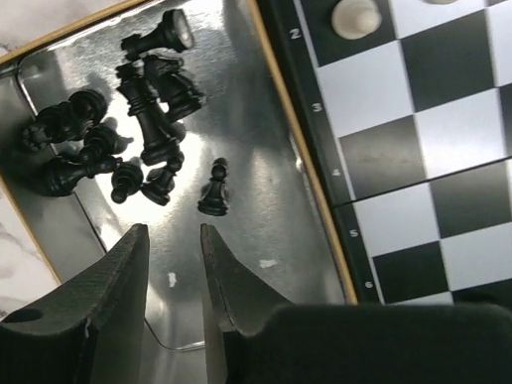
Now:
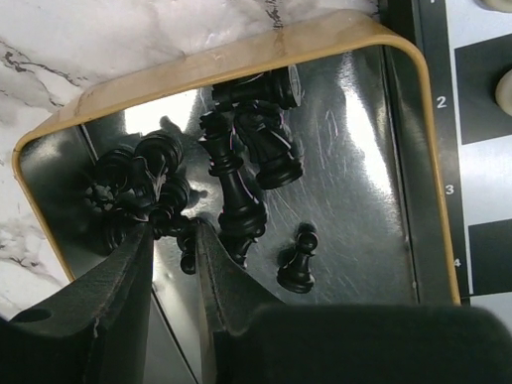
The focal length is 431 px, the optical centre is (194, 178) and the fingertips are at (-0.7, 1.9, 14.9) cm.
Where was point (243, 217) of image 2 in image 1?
[156, 149]
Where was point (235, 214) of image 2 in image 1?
[149, 147]
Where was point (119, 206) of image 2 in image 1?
[58, 155]
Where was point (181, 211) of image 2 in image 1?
[108, 153]
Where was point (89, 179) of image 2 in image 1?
[27, 125]
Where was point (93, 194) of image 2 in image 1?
[30, 136]
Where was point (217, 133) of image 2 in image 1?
[130, 79]
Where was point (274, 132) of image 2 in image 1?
[175, 75]
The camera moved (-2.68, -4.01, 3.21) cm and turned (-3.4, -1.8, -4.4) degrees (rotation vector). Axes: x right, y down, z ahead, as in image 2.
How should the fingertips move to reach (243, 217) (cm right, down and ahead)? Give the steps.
Same point in image 1: (156, 149)
Lens distortion: small
With the camera's turn undone = (156, 149) rotated by (3.4, 1.8, 4.4) degrees = (173, 121)
Disparity in y = 121 - 217 = -96 px
Pixels from centre = 121 - 178 = -57 px
Depth = (focal length * move down - pixels from centre * move ahead) / disparity = (431 * (-4.01) - (-57) * 3.21) / (-96) = (-1728.31 - (-182.97)) / (-96) = -1545.34 / (-96) = 16.1 cm
Right of the camera = (x - centre x) * depth / focal length = (243 - 194) * 16.1 / 431 = 1.8 cm
Down from the camera = (y - centre y) * depth / focal length = (217 - 178) * 16.1 / 431 = 1.5 cm
From the fingertips = (right, down, depth) - fingertips = (1.8, 1.5, 16.1) - (-0.7, 1.9, 14.9) = (2.5, -0.4, 1.2) cm
If I closed now, would that point be between the fingertips? maybe
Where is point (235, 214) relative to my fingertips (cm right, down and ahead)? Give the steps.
Same point in image 1: (149, 147)
Lens distortion: small
With the camera's turn undone = (149, 147) rotated by (3.4, 1.8, 4.4) degrees = (166, 118)
Disparity in y = 118 - 214 = -96 px
Pixels from centre = 118 - 178 = -60 px
Depth = (focal length * move down - pixels from centre * move ahead) / disparity = (431 * (-4.01) - (-60) * 3.21) / (-96) = (-1728.31 - (-192.6)) / (-96) = -1535.71 / (-96) = 16.0 cm
Right of the camera = (x - centre x) * depth / focal length = (235 - 194) * 16.0 / 431 = 1.5 cm
Down from the camera = (y - centre y) * depth / focal length = (214 - 178) * 16.0 / 431 = 1.3 cm
From the fingertips = (right, down, depth) - fingertips = (1.5, 1.3, 16.0) - (-0.7, 1.9, 14.9) = (2.2, -0.6, 1.1) cm
If I closed now, would that point be between the fingertips? maybe
